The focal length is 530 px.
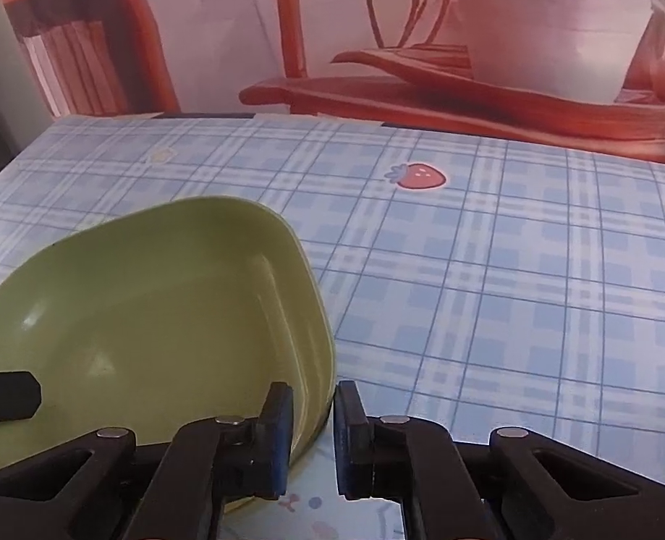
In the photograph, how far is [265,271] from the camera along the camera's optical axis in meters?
0.20

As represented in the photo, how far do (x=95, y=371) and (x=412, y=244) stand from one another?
147 mm

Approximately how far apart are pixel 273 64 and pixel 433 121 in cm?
14.3

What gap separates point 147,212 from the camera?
0.21 m

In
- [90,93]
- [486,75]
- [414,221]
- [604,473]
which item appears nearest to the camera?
[604,473]

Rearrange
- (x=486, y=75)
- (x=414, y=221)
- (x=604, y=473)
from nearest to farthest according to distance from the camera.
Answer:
(x=604, y=473) → (x=414, y=221) → (x=486, y=75)

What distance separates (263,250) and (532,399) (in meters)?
0.11

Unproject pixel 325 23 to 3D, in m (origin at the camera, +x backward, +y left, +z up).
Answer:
(-0.392, 0.004, 0.191)

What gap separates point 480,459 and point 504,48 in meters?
0.34

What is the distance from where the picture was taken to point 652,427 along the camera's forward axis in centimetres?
16.3

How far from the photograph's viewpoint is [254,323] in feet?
0.64

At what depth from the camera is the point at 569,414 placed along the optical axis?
0.17m

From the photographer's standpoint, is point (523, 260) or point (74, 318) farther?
point (523, 260)

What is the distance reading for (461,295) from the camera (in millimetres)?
221

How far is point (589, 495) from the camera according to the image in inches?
2.78

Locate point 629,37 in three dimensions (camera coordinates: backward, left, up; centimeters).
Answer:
(-31.4, -21.0, 16.2)

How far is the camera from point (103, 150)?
14.12 inches

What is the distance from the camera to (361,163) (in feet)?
0.98

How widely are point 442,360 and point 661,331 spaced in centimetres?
9.4

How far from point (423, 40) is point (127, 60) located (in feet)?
0.89

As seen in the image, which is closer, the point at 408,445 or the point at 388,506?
the point at 408,445

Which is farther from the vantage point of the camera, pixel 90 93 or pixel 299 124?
pixel 90 93

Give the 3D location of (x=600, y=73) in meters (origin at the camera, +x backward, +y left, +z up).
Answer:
(-0.338, -0.194, 0.140)
